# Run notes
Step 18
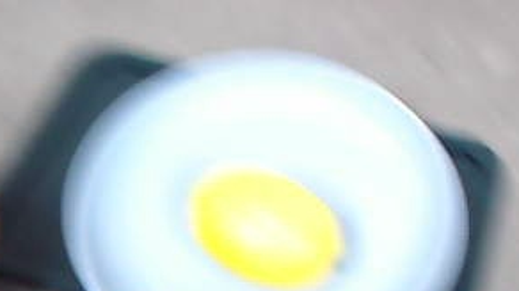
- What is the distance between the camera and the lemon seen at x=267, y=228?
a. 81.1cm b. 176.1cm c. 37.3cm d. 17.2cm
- c
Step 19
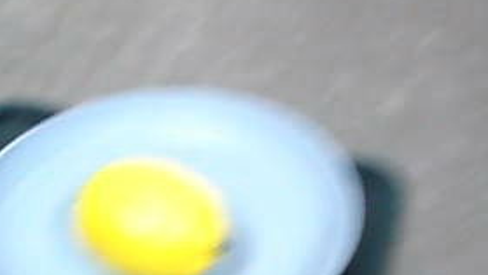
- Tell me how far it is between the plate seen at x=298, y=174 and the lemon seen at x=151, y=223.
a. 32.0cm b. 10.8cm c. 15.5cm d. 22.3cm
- b
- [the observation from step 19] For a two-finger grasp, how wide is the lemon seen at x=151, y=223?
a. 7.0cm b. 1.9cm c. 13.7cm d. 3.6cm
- a
